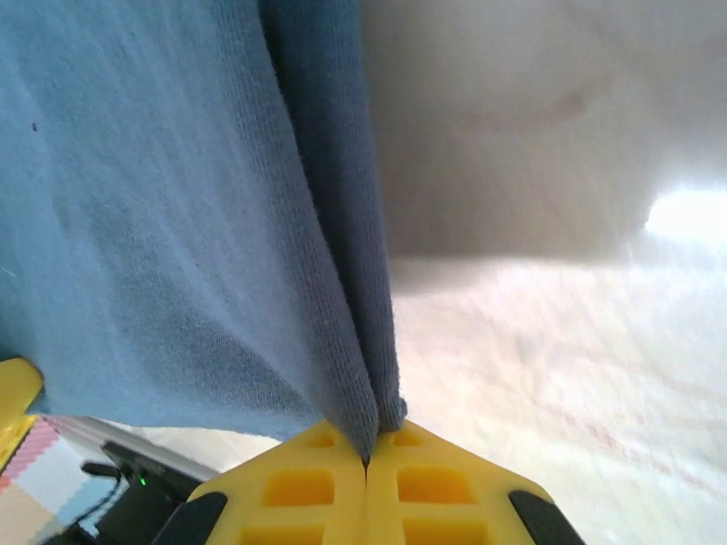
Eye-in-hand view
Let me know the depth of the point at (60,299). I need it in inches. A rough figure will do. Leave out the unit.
7
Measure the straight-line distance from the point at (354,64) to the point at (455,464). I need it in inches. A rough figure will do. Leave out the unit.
3
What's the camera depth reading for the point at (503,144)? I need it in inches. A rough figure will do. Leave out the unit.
3
